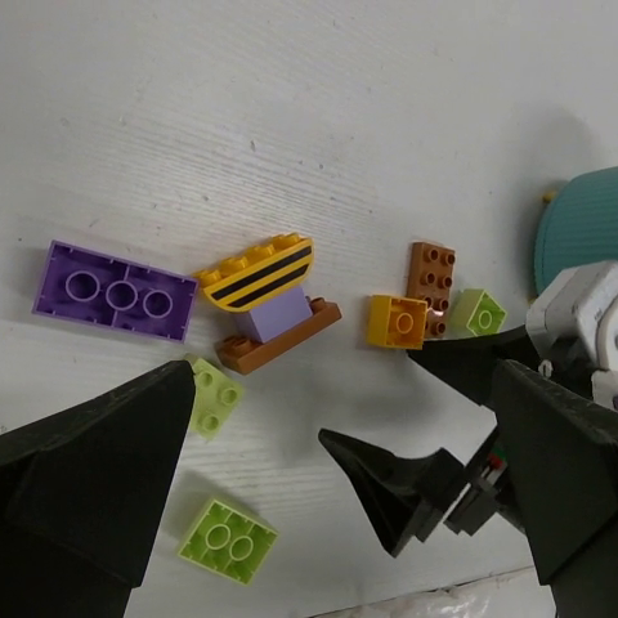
If a person looks straight into the lens, is the yellow lego at x=397, y=325 on their right side relative to the purple brick at x=88, y=286?
no
If the robot grabbed at the view's centre and missed the purple brick at x=88, y=286, on which side of the purple brick at x=88, y=286 did that attempt land, right or left?
right
